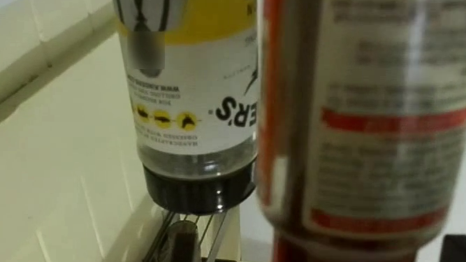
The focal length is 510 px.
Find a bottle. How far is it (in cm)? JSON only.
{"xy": [378, 108], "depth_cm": 8.3}
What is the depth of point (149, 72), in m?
0.23
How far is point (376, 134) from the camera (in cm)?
8.5
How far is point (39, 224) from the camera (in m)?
0.41
